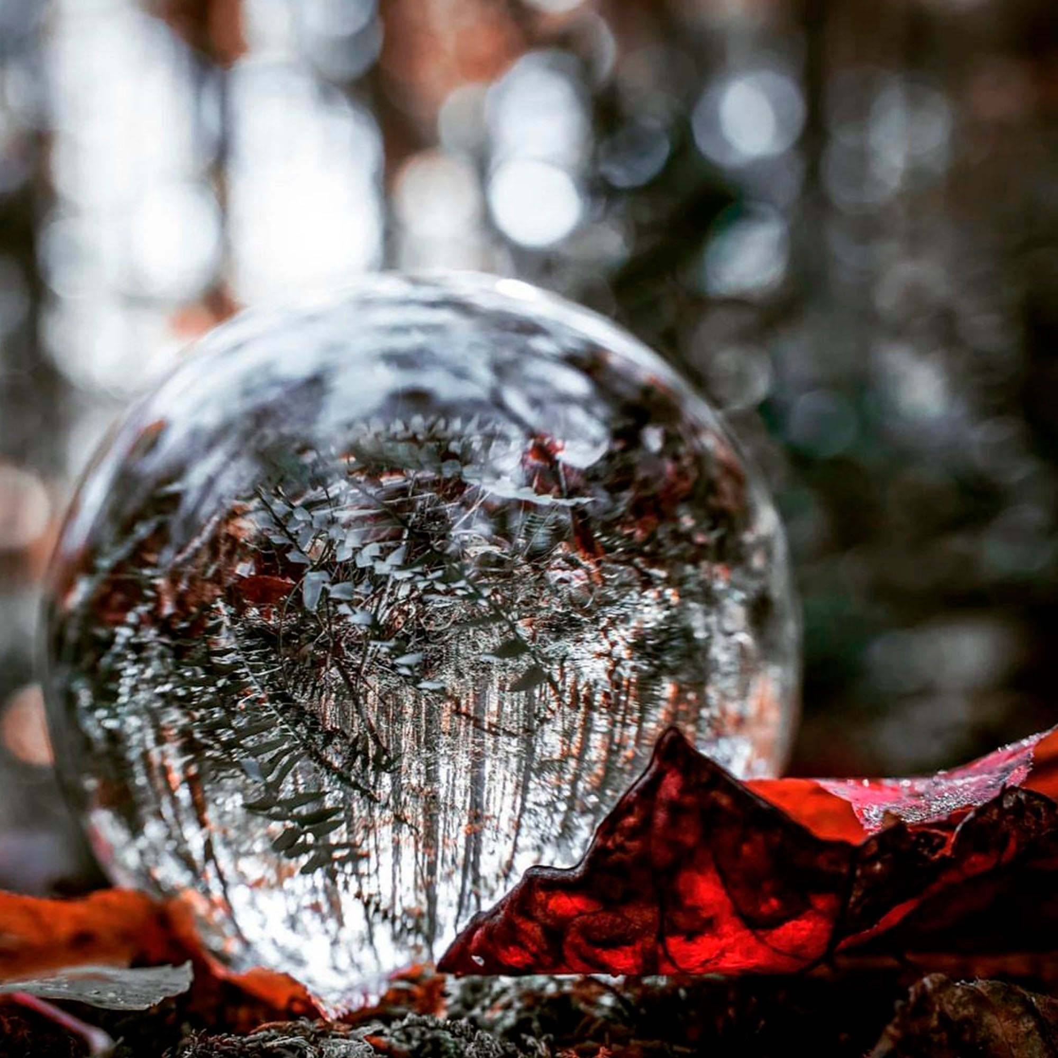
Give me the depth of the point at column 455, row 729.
0.161 m
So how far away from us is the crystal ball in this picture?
0.163 m
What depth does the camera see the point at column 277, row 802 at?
0.162 m
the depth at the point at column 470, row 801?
0.162 m
